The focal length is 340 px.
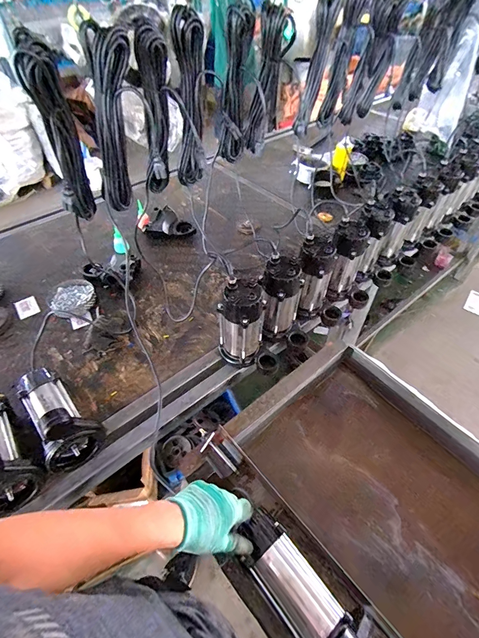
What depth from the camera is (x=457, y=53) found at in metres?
1.373

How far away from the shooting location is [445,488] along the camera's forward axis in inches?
33.66

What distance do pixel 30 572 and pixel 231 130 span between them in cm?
96.6

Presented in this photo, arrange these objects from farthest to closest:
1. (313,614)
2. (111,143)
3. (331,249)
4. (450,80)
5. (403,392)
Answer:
(450,80)
(403,392)
(331,249)
(111,143)
(313,614)

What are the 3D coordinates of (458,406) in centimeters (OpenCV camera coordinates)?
(105.4, 42.4, 163.3)

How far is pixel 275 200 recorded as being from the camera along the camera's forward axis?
1.442 m

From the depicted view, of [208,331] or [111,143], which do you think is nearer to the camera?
[111,143]

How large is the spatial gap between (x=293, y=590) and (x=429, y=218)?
3.739 ft

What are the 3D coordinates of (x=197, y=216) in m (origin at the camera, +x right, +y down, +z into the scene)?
(-0.155, -0.375, 1.239)

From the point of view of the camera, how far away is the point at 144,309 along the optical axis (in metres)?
1.008

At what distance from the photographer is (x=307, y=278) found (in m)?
0.903

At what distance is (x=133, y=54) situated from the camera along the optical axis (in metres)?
0.683

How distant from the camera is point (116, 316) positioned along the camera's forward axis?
3.148ft

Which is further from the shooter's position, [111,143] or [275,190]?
[275,190]

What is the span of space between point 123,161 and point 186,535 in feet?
2.422

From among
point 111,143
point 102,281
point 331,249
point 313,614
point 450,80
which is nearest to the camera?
point 313,614

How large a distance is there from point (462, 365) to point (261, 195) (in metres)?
1.374

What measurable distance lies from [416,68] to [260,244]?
901mm

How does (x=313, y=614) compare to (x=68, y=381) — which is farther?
(x=68, y=381)

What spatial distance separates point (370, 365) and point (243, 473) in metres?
0.464

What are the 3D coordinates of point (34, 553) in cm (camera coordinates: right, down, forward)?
(-22.9, 26.2, 37.8)

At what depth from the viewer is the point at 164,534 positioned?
1.490ft

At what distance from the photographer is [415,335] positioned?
1.936 meters
